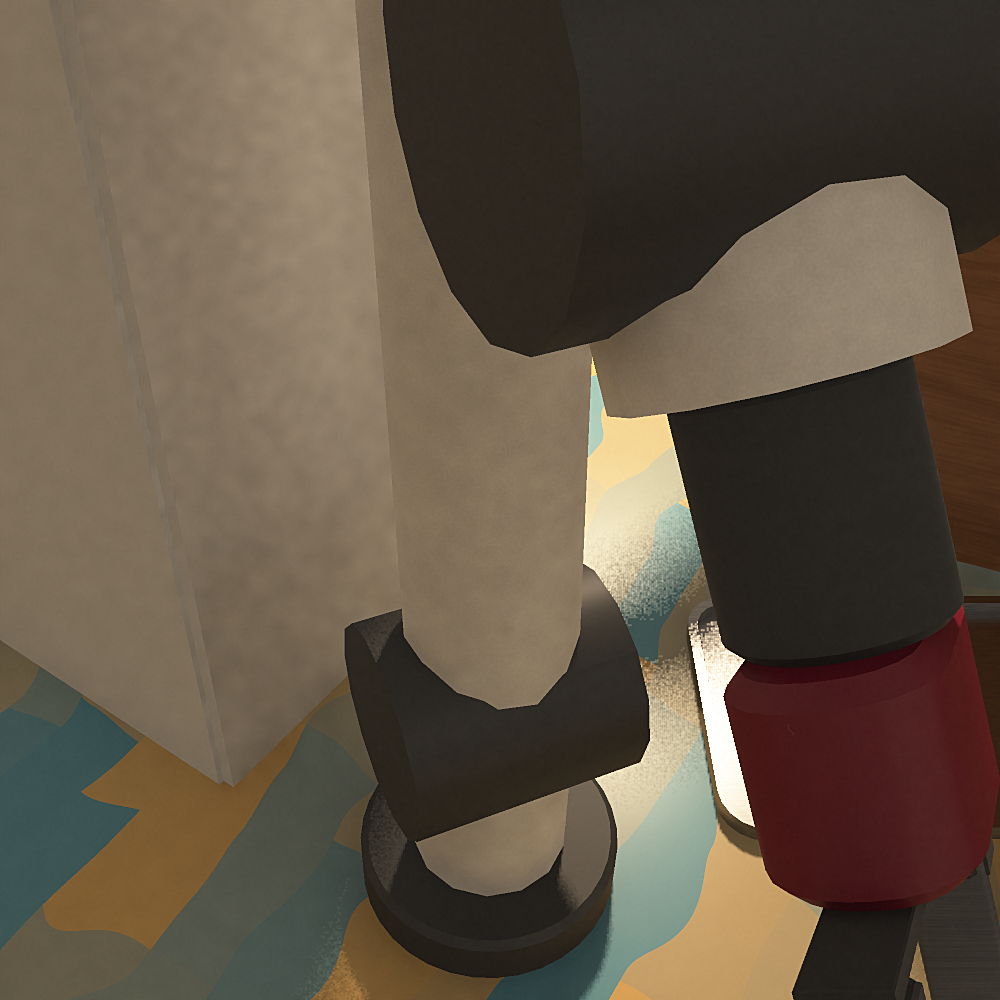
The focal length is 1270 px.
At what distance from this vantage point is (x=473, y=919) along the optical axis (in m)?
0.652

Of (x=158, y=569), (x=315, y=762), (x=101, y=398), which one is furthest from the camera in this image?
(x=315, y=762)

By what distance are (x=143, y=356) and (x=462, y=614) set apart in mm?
176

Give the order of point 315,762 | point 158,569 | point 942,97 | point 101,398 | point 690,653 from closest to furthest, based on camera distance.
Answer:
point 942,97 < point 101,398 < point 158,569 < point 315,762 < point 690,653

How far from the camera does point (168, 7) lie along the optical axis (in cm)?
47.9

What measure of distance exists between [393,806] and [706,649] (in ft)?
0.955

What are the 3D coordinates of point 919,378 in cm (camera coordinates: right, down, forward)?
(27.2, -7.9, 82.4)

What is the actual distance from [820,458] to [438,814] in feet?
1.146

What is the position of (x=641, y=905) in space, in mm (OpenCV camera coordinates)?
(78, 223, 698)

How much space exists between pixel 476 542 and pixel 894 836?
0.863 feet

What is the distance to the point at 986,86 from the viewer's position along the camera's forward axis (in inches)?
9.69

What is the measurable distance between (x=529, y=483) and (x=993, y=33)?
0.274 meters

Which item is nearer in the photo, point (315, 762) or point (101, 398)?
point (101, 398)

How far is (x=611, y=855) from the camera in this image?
2.241 feet

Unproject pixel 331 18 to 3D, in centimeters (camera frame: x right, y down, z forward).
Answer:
(-7.4, -21.1, 55.7)

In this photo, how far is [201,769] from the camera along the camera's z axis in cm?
75.5

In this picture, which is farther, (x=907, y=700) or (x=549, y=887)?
(x=549, y=887)

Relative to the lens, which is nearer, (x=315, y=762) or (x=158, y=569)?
(x=158, y=569)

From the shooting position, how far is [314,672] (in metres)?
0.778

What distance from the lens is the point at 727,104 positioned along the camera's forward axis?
226 millimetres

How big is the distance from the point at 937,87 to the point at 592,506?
0.704 meters

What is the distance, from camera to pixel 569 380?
473 millimetres

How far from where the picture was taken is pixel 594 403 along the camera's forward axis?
1.034 meters
